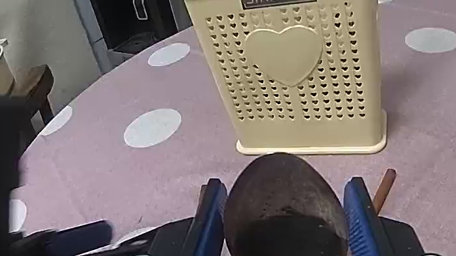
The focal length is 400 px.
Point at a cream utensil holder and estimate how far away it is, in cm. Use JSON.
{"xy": [287, 50], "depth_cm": 29.0}
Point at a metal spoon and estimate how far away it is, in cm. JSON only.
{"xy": [287, 220], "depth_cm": 10.9}
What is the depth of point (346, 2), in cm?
26.1
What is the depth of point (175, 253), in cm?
8.8
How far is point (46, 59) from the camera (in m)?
0.99
